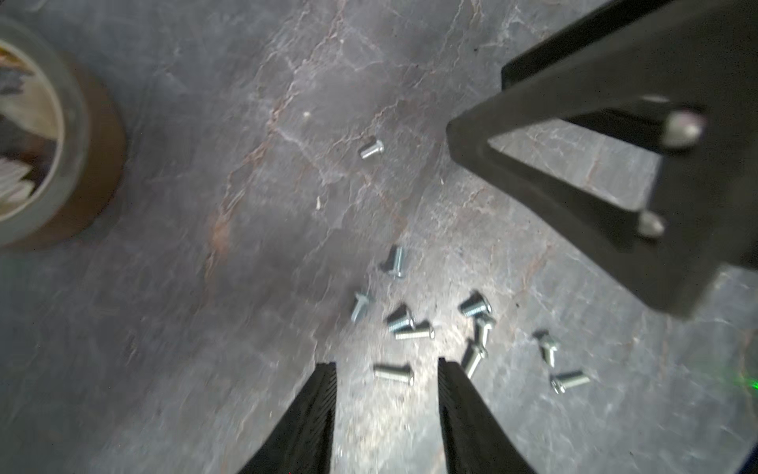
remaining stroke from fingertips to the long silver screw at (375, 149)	3.4 inches
